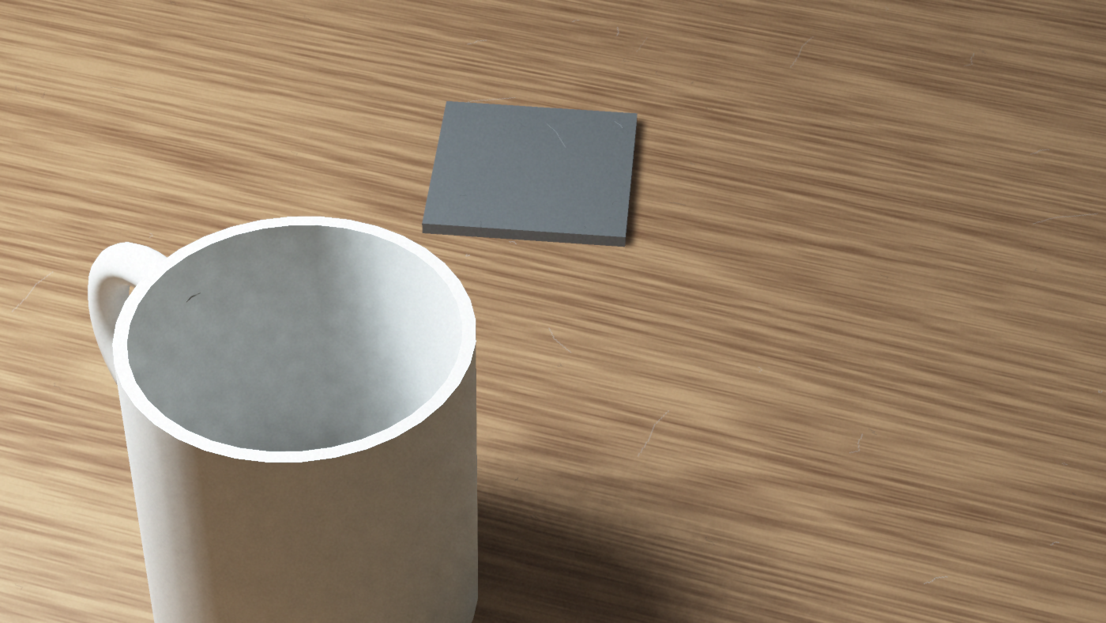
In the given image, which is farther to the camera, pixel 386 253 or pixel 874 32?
pixel 874 32

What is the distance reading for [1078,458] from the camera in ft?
1.934

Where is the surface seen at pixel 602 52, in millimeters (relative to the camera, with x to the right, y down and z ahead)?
(15, -81, 718)

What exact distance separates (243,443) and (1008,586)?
0.190m

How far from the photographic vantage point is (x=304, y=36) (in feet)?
2.367

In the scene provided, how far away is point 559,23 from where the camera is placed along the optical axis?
729mm

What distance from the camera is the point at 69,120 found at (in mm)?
688

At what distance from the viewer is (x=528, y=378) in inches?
23.94

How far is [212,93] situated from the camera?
0.699 m

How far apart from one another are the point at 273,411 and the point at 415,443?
3.56 inches

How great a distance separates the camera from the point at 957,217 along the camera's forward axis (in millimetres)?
661

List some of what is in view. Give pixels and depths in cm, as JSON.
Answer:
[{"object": "tile", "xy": [532, 174], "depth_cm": 66.6}]

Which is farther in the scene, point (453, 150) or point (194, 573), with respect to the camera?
point (453, 150)

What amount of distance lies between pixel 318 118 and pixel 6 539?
7.18 inches

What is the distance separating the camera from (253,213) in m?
0.657

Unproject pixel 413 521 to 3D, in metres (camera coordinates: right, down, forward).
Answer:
(-0.030, 0.045, 0.494)

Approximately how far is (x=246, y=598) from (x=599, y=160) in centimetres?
21.9

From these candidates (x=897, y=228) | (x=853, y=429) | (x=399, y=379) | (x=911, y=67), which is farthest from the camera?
(x=911, y=67)
